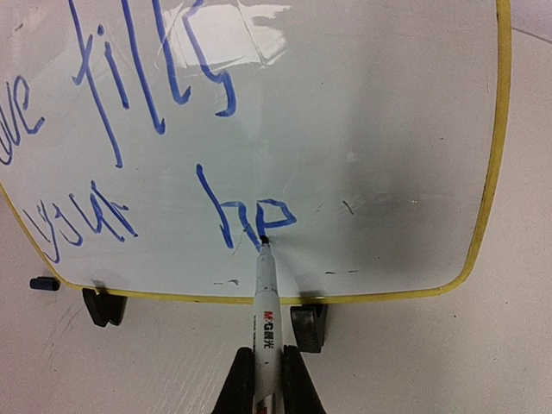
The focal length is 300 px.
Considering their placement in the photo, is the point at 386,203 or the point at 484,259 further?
the point at 484,259

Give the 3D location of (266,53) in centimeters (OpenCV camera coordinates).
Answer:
(-0.1, -5.4, 9.4)

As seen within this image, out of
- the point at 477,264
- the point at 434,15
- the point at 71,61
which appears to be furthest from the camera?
the point at 477,264

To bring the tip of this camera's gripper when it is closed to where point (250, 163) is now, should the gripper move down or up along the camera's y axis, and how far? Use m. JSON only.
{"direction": "up", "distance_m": 0.070}

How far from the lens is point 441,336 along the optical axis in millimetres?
151

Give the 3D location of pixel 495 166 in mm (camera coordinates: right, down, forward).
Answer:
(97, -18, 101)

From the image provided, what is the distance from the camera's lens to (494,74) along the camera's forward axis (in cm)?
8.1

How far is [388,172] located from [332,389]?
0.13 metres

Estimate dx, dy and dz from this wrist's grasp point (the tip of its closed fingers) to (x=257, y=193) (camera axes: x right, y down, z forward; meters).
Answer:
(-0.007, -0.058, 0.035)

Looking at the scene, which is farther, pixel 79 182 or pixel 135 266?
pixel 135 266

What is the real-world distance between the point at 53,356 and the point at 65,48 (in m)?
0.26

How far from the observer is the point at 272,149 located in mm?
116

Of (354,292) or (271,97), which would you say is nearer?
(271,97)

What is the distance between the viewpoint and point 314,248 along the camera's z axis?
14.1cm

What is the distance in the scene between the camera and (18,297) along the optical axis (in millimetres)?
243

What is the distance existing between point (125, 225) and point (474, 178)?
17.7cm

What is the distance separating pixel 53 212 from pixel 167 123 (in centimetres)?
11.6

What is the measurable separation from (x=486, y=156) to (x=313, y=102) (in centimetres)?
7.6

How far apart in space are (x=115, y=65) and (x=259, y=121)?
0.07 m

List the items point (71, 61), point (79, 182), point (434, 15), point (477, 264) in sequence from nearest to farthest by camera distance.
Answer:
point (434, 15) < point (71, 61) < point (79, 182) < point (477, 264)

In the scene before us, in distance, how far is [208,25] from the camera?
90mm

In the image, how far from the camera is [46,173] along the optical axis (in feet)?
0.47

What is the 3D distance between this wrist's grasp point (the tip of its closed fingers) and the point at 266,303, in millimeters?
21

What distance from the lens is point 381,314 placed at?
167 millimetres

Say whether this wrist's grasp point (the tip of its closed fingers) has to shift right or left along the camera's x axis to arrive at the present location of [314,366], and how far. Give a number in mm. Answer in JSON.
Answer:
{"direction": "right", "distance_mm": 25}

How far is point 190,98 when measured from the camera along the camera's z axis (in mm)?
108

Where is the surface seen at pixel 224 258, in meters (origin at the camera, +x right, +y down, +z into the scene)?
(-0.024, 0.026, 0.155)
